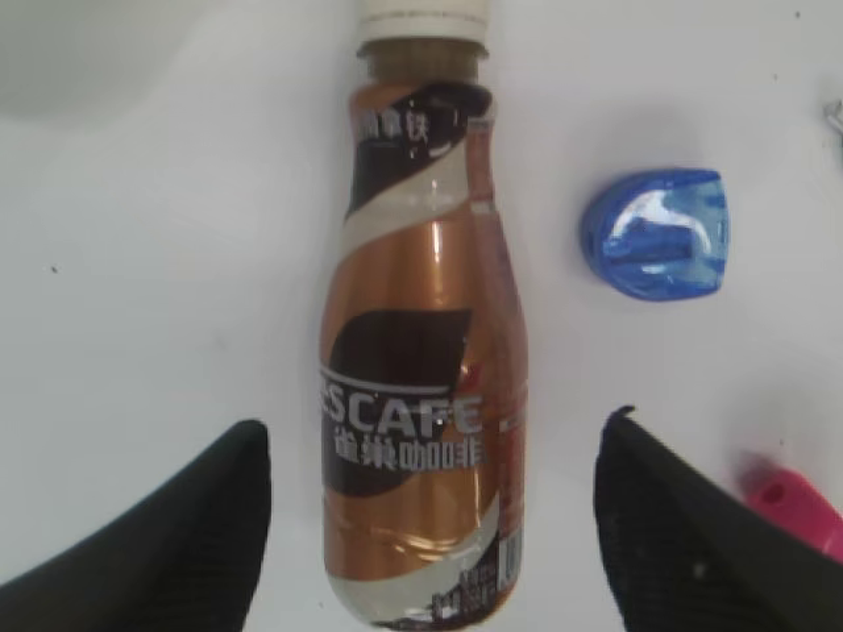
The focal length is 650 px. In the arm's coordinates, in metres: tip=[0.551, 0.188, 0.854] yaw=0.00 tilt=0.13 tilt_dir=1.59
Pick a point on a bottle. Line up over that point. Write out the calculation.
Bottle: pixel (423, 348)
Going straight down, the gripper lands at: (432, 394)
Error right in the image ~ -0.002 m
Error up in the image ~ 0.011 m
Image right, in the arm's axes = (cos(yaw), sin(yaw)) = (cos(0.00), sin(0.00)) = (1.000, 0.000)
Image up, in the arm's axes = (-sin(yaw), cos(yaw)) = (0.000, 1.000)
Move = error right * image right + error up * image up = -0.002 * (1.000, 0.000) + 0.011 * (0.000, 1.000) = (-0.002, 0.011) m
Target = tip + move = (0.551, 0.188) + (-0.002, 0.011) = (0.549, 0.199) m
Distance to move = sqrt((-0.002)**2 + 0.011**2) = 0.011 m
Lined up to begin with (within 0.02 m)? 0.011 < 0.02, so yes
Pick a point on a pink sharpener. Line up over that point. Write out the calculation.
Pink sharpener: pixel (785, 499)
Going straight down, the gripper lands at: (432, 394)
Error right in the image ~ 0.109 m
Error up in the image ~ -0.048 m
Image right, in the arm's axes = (cos(yaw), sin(yaw)) = (cos(0.00), sin(0.00)) = (1.000, 0.000)
Image up, in the arm's axes = (-sin(yaw), cos(yaw)) = (0.000, 1.000)
Move = error right * image right + error up * image up = 0.109 * (1.000, 0.000) + (-0.048) * (0.000, 1.000) = (0.109, -0.048) m
Target = tip + move = (0.551, 0.188) + (0.109, -0.048) = (0.660, 0.140) m
Distance to move = sqrt(0.109**2 + (-0.048)**2) = 0.119 m
Lined up to begin with (within 0.02 m)? 0.119 >= 0.02, so no
